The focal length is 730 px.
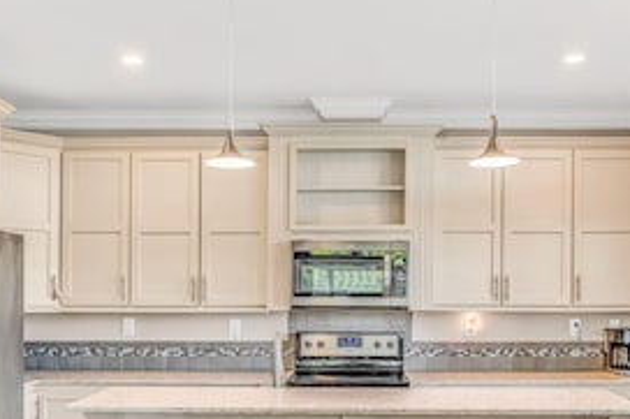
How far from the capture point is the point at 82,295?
15.7 ft

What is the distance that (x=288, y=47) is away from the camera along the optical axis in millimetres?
3806

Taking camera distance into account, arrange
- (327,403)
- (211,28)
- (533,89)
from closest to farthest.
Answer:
1. (327,403)
2. (211,28)
3. (533,89)

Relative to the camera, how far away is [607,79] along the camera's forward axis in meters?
4.26

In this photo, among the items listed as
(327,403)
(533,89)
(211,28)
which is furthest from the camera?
(533,89)

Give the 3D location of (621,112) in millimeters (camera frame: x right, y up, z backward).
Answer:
(2061, 637, -4895)

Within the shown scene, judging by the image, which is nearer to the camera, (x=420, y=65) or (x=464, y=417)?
(x=464, y=417)

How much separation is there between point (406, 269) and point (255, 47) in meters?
1.66

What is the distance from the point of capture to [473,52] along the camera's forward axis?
12.5ft

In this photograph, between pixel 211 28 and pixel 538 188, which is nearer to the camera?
pixel 211 28

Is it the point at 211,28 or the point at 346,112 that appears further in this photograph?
the point at 346,112

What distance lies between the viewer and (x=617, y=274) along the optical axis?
461 centimetres

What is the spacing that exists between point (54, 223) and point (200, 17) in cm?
202

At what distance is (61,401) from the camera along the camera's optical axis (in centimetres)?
435

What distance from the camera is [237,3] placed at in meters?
3.30

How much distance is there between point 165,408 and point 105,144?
118 inches

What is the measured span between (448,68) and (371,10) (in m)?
0.89

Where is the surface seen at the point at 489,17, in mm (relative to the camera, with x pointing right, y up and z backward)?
(797, 854, -3387)

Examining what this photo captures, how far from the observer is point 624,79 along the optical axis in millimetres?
4251

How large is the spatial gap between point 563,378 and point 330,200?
6.23ft

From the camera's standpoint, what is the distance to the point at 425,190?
471 cm

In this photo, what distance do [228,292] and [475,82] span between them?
201 centimetres

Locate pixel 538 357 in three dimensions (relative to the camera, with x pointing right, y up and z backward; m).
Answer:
(1.53, -1.02, -4.83)
